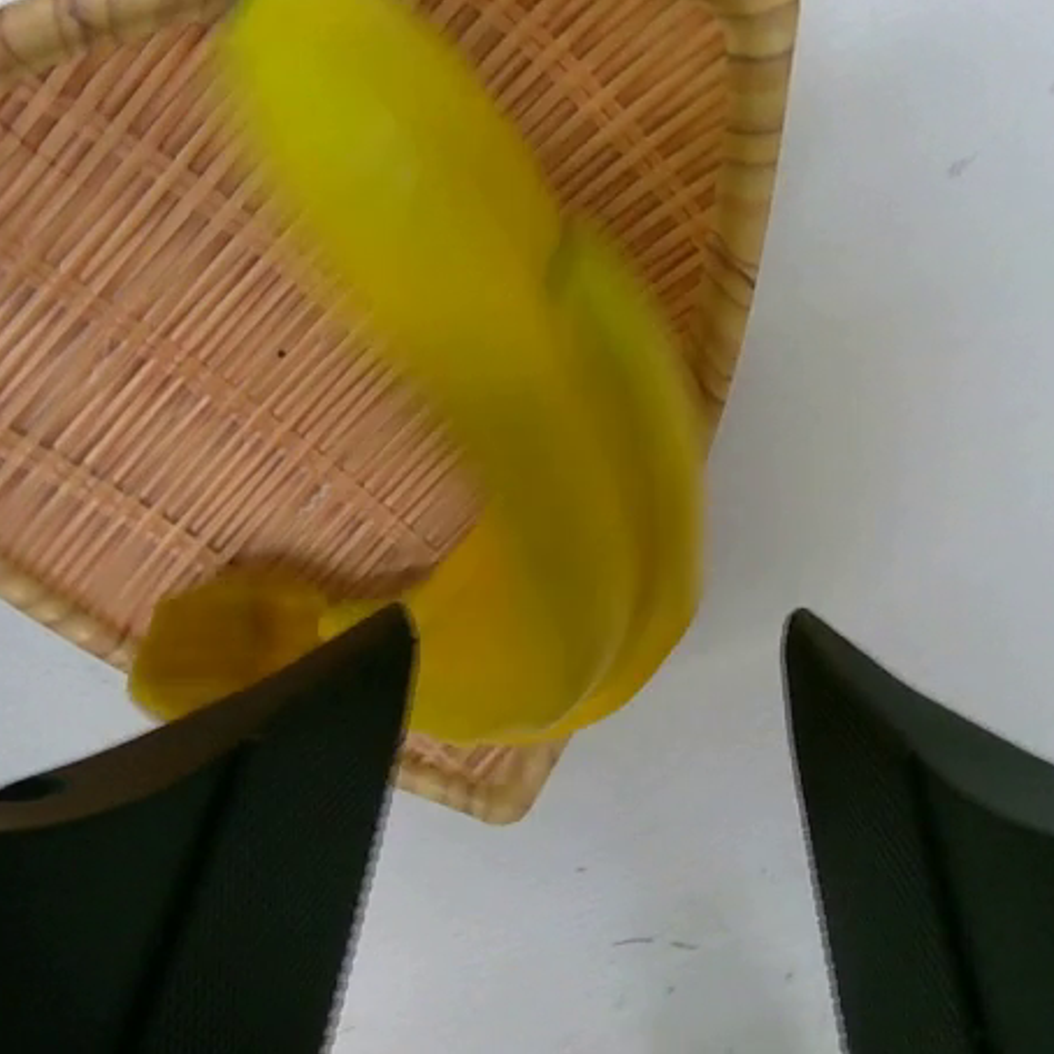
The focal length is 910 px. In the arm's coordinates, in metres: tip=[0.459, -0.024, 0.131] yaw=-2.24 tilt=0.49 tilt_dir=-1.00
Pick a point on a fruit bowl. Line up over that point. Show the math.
Fruit bowl: pixel (135, 412)
Spot straight below the gripper: (573, 532)
Error right in the image ≈ -0.101 m
Error up in the image ≈ 0.010 m
Image right, in the arm's axes = (cos(yaw), sin(yaw)) = (cos(-2.24), sin(-2.24)) = (-0.620, -0.784)
Image up, in the arm's axes = (-sin(yaw), cos(yaw)) = (0.784, -0.620)
Move = error right * image right + error up * image up = -0.101 * (-0.620, -0.784) + 0.010 * (0.784, -0.620) = (0.070, 0.073) m
New position = tip + move = (0.459, -0.024) + (0.070, 0.073) = (0.529, 0.049) m
Length of the move = sqrt(0.070^2 + 0.073^2) = 0.101 m
Lined up already (within 0.02 m)? 0.101 >= 0.02, so no
